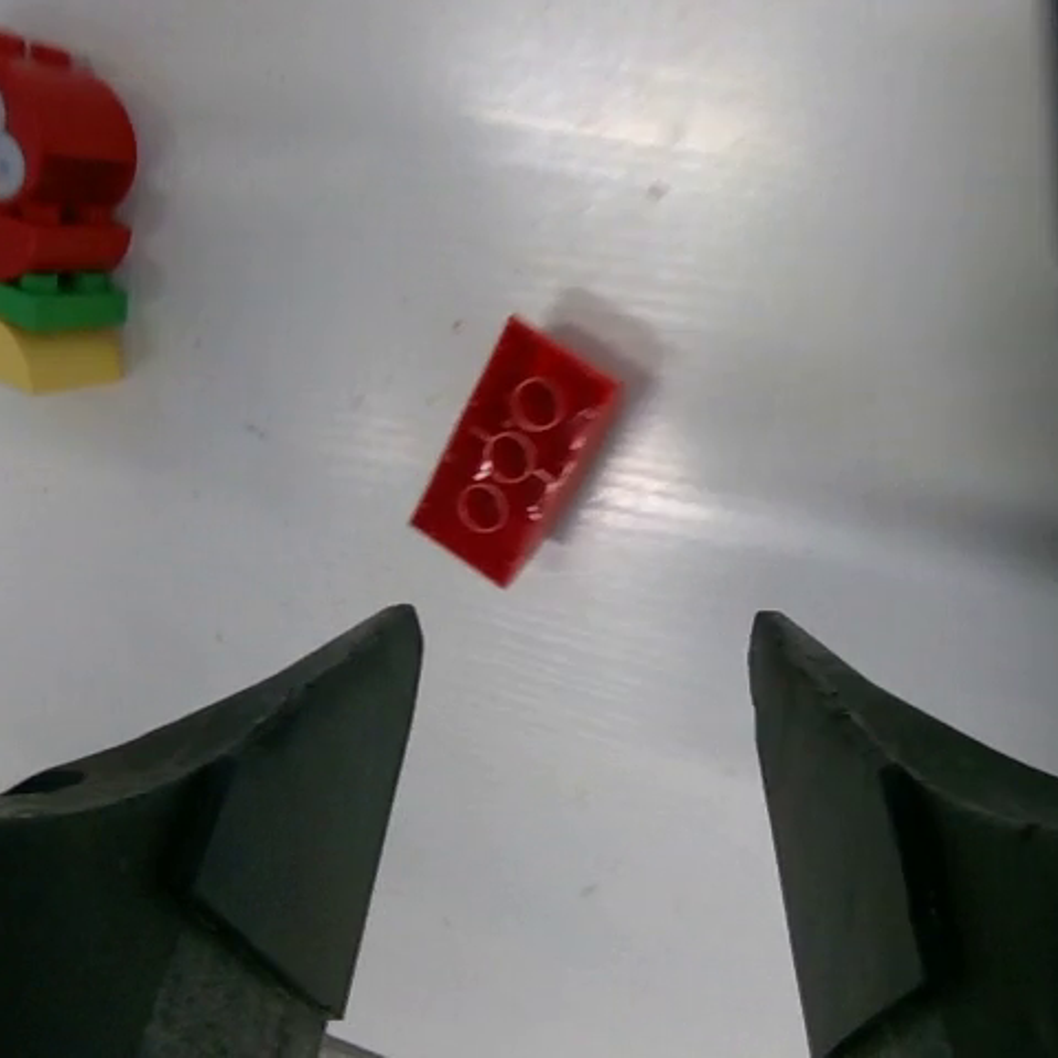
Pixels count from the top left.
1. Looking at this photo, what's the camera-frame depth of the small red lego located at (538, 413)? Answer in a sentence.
In camera coordinates, the small red lego located at (538, 413) has a depth of 0.215 metres.
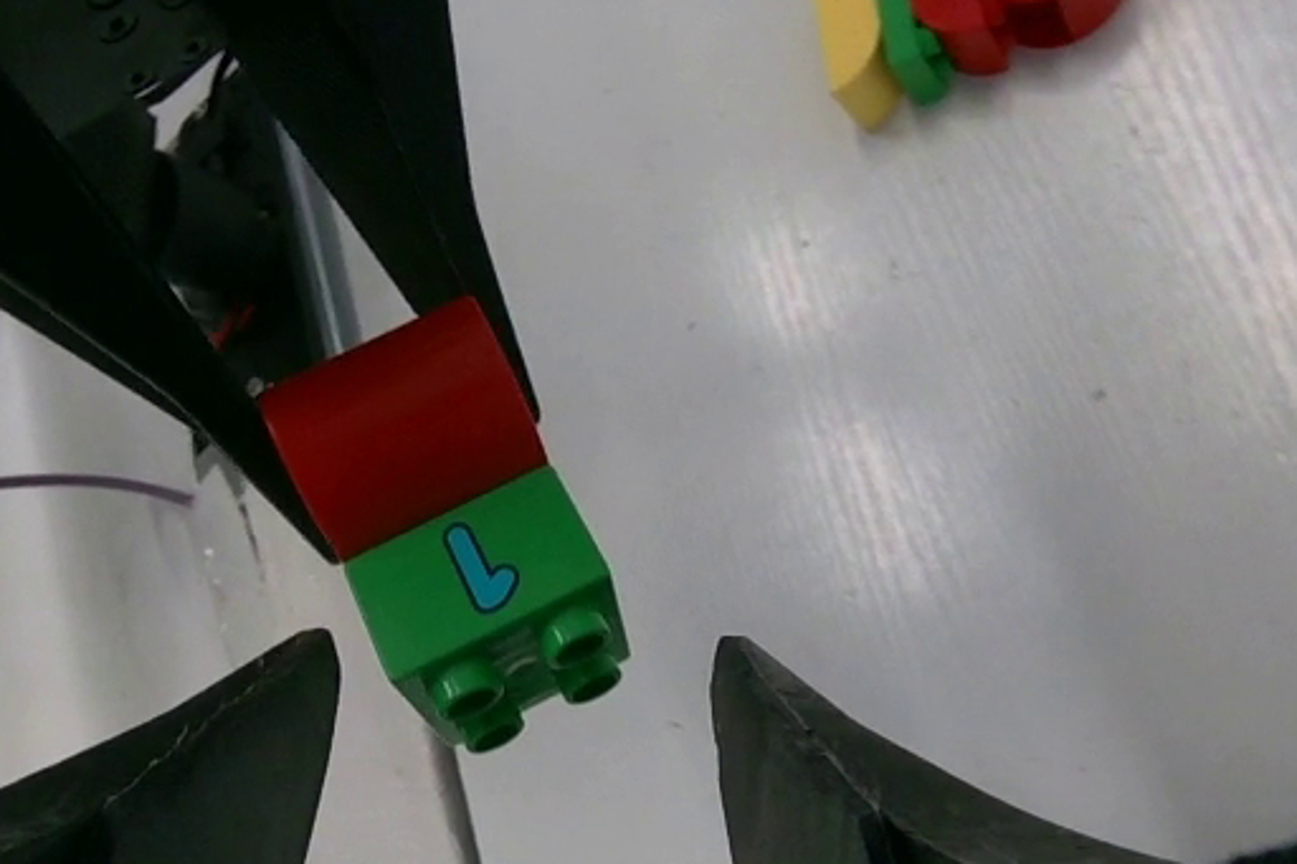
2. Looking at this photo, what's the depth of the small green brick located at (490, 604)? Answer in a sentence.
In camera coordinates, the small green brick located at (490, 604) has a depth of 0.128 metres.
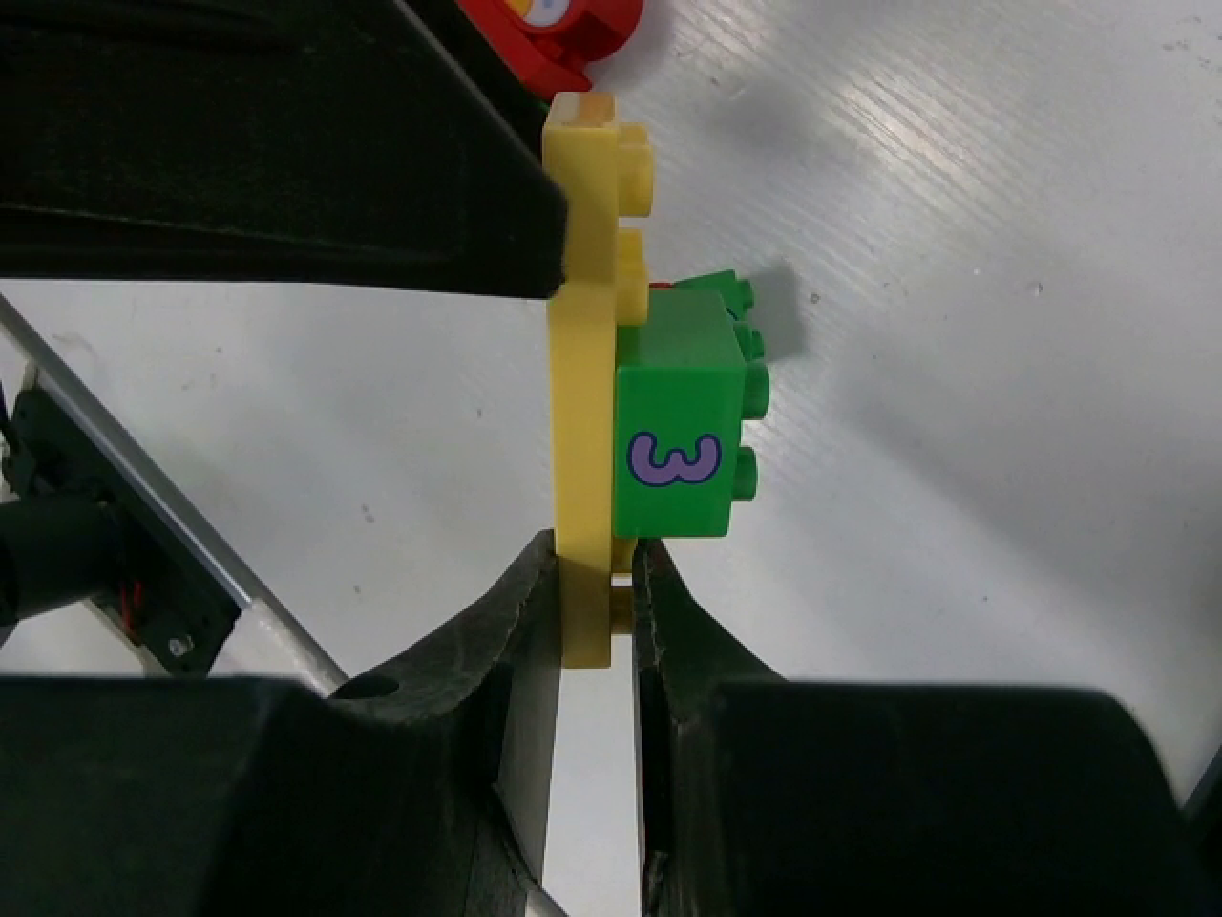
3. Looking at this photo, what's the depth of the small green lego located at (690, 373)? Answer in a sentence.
In camera coordinates, the small green lego located at (690, 373) has a depth of 0.112 metres.
